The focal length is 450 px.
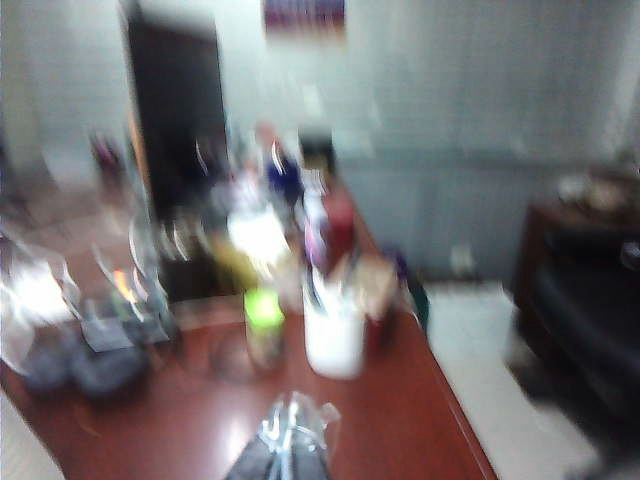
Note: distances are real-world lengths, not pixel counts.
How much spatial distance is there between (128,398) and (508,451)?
1.27 metres

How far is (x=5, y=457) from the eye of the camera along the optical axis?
37.7 cm

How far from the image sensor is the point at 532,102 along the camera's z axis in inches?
69.63

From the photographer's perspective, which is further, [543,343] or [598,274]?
[543,343]

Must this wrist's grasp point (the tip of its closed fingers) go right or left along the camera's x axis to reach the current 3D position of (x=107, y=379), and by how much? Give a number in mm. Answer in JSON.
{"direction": "left", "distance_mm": 266}

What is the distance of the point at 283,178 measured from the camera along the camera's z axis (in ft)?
5.22

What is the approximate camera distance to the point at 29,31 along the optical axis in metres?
1.51

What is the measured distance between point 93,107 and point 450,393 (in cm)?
157.8

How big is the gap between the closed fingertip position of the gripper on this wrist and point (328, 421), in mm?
500

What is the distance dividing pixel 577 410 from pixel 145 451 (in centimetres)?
150.8

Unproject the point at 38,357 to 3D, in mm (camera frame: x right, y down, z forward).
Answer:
(-378, 152, 594)

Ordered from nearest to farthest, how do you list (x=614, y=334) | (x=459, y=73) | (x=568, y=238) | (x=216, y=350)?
1. (x=216, y=350)
2. (x=614, y=334)
3. (x=568, y=238)
4. (x=459, y=73)

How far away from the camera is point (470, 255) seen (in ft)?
6.45

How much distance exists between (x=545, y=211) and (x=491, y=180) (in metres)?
0.24

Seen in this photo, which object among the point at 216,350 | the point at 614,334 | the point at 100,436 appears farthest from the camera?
the point at 614,334

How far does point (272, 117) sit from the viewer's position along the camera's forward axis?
175.6 centimetres

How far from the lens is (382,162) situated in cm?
181.8

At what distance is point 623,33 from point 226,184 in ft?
5.18

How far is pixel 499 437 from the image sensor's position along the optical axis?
4.911 feet

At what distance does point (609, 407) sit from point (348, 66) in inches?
58.17

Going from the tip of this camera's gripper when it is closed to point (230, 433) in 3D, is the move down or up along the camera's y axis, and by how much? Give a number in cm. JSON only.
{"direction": "down", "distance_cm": 19.0}

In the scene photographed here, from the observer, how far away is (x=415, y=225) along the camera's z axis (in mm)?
1906

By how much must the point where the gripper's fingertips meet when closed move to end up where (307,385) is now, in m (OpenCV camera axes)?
(-0.020, 0.160, 0.528)

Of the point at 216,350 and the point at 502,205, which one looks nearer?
the point at 216,350

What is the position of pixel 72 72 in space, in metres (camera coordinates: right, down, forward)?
(-0.883, -0.583, 1.574)

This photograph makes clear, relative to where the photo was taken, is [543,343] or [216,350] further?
[543,343]

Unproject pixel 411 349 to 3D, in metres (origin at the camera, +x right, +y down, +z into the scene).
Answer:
(0.129, 0.169, 0.707)
